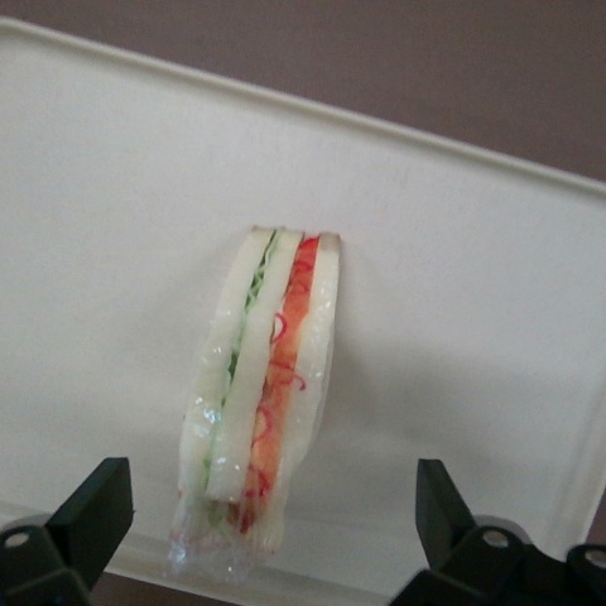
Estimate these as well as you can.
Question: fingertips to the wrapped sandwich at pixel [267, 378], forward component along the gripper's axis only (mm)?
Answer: Roughly 32 millimetres.

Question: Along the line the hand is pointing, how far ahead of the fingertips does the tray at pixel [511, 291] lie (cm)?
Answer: Roughly 9.8 centimetres.

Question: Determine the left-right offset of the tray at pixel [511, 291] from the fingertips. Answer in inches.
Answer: Right 4.5 inches.

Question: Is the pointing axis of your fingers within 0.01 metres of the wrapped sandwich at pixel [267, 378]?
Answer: No.

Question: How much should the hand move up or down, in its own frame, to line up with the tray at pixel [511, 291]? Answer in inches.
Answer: Up 1.8 inches.

